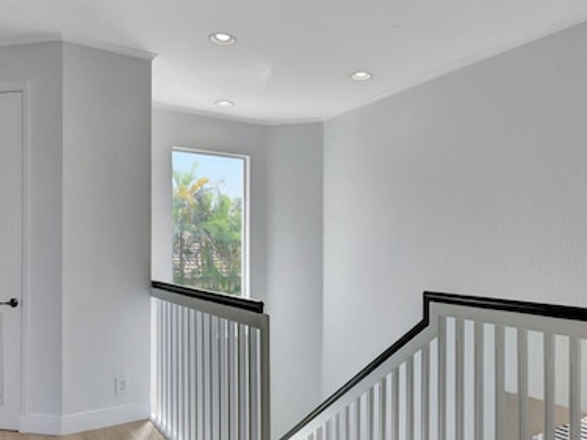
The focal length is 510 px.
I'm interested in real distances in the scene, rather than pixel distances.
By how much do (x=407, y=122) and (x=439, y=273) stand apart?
1.31 metres

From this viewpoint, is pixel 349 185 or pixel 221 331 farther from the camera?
pixel 349 185

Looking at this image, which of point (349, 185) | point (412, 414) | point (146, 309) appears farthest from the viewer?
point (349, 185)

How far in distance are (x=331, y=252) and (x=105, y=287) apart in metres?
2.62

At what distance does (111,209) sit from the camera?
343cm

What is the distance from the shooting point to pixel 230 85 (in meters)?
4.32

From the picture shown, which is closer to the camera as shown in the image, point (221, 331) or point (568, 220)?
point (221, 331)

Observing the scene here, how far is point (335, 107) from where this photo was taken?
5070 mm

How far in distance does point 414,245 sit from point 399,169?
68cm

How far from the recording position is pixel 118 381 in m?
3.41

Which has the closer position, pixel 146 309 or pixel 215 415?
pixel 215 415

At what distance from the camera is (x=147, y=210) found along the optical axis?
3.57 m

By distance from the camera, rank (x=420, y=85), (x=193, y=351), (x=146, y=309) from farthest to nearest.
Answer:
(x=420, y=85)
(x=146, y=309)
(x=193, y=351)

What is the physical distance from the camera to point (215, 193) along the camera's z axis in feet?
18.3

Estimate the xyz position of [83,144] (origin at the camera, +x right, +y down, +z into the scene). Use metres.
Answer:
(-1.33, -0.48, 3.33)

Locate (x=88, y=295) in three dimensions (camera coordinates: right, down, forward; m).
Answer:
(-1.30, 0.48, 3.31)

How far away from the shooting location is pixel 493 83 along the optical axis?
11.6 feet

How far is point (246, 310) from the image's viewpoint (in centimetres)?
226

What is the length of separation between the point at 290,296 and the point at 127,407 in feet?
8.51

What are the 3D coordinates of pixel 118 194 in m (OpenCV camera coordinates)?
(-1.16, -0.17, 3.46)

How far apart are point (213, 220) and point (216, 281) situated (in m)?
0.66

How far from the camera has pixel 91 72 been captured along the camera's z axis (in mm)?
3381

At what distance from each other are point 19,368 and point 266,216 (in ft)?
10.3
